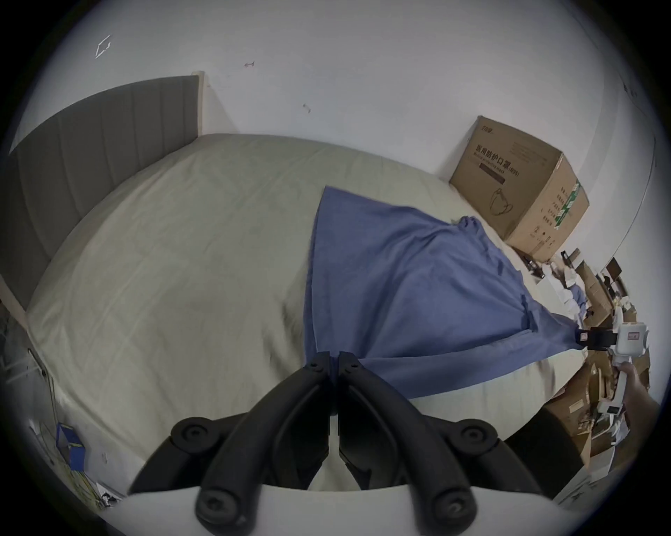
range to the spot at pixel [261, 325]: 22 cm
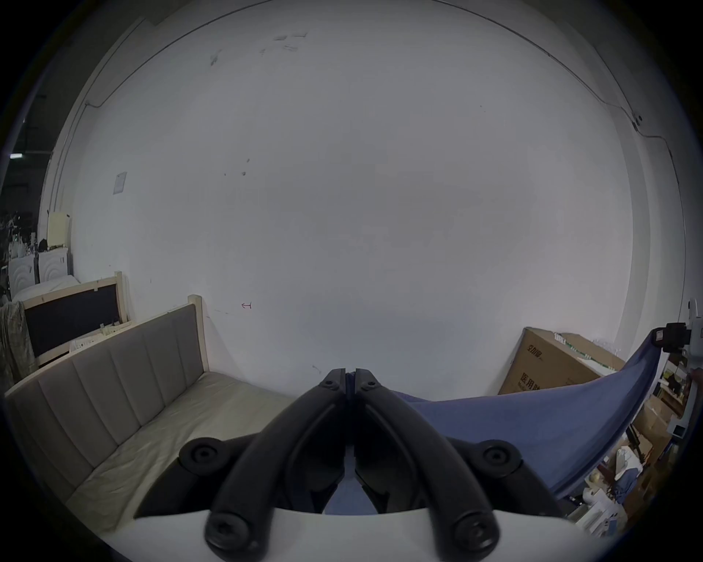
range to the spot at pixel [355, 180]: 69 cm
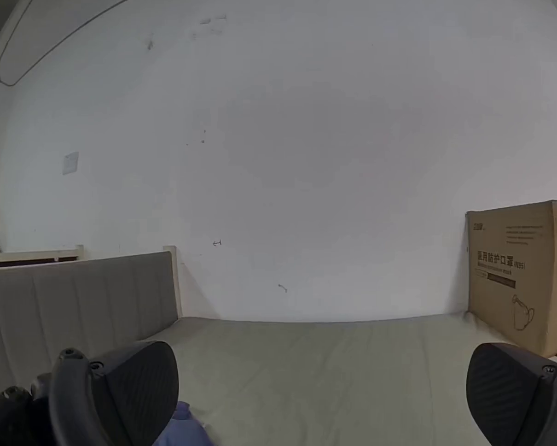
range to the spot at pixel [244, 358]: 84 cm
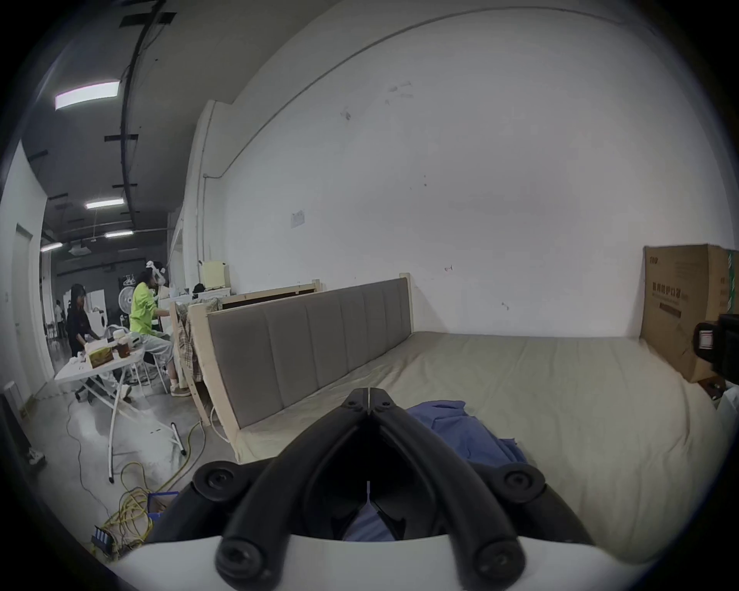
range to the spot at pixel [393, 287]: 121 cm
